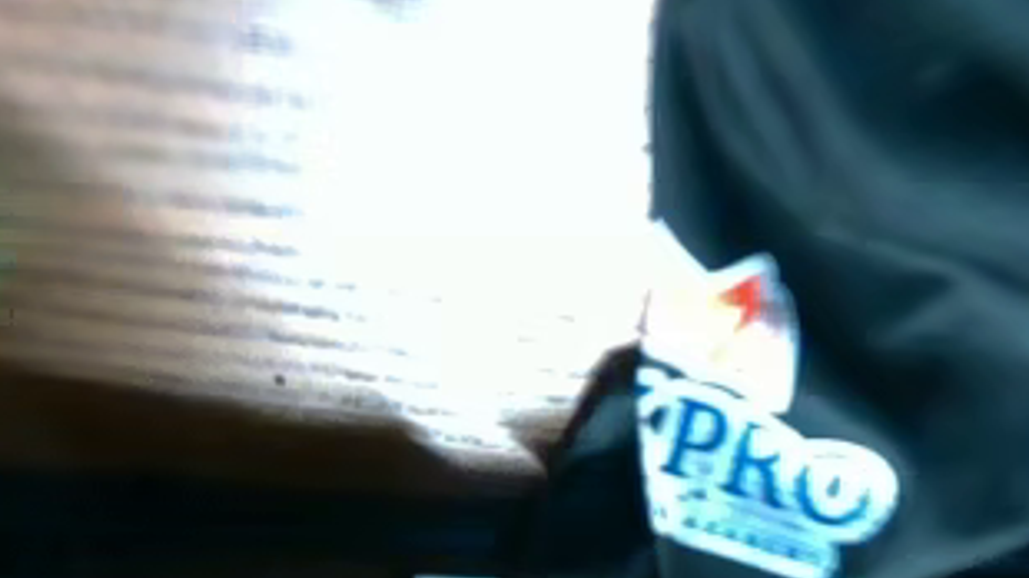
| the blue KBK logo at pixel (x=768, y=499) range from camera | 0.17 m. |
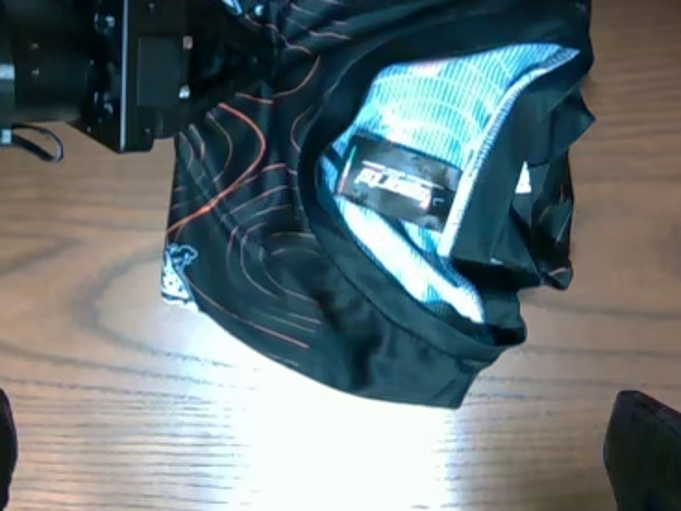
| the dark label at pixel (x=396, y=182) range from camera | 0.29 m. |
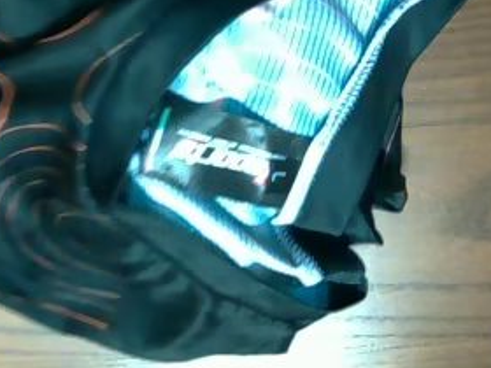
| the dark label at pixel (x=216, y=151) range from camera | 0.19 m. |
